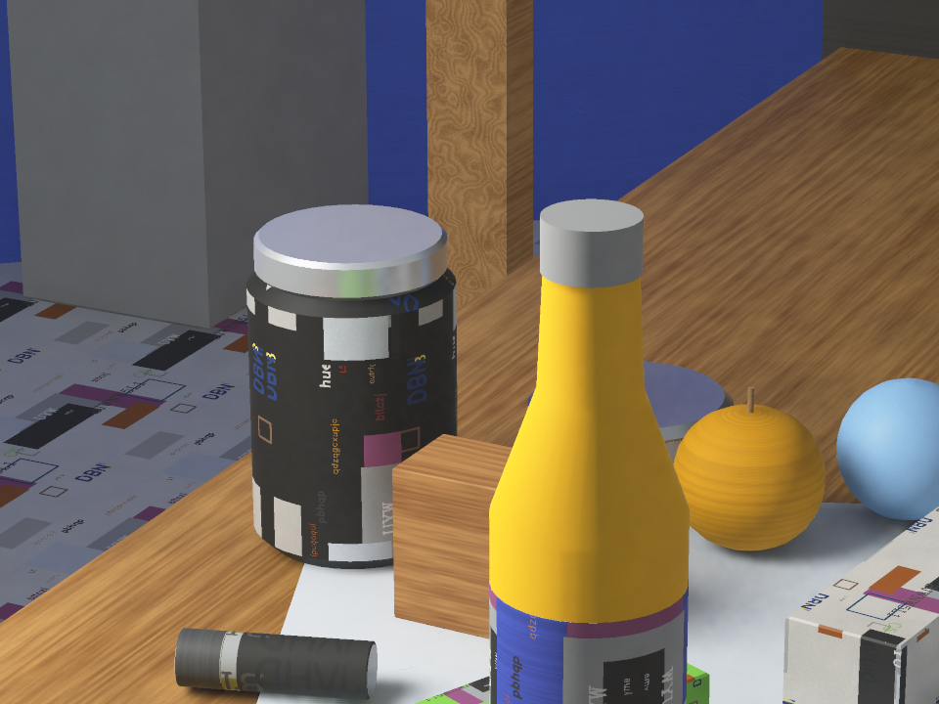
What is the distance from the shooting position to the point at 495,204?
2683 millimetres

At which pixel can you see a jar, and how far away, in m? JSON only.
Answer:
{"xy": [345, 374], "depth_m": 1.249}

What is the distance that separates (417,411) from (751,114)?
0.643 meters

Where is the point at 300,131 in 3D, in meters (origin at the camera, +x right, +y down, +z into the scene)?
(-0.206, -0.270, 4.049)

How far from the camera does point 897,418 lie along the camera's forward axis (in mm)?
1297

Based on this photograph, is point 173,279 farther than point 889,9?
Yes

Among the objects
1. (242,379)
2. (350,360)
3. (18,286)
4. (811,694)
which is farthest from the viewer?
(18,286)

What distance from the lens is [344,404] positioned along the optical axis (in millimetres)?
1254

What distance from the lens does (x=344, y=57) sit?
412.3cm

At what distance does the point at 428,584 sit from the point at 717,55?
10.193ft

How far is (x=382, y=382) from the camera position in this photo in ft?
4.111

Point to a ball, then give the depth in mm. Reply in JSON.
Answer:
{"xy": [893, 448], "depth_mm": 1294}

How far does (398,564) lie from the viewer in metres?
1.234

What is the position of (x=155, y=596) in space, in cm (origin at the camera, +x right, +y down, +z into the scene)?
(-12.0, 9.4, 126.7)

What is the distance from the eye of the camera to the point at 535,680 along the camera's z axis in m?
0.983

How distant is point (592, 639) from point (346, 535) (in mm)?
312

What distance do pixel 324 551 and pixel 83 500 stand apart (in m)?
2.203

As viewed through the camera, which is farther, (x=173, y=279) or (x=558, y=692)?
(x=173, y=279)

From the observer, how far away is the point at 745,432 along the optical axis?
4.182 ft
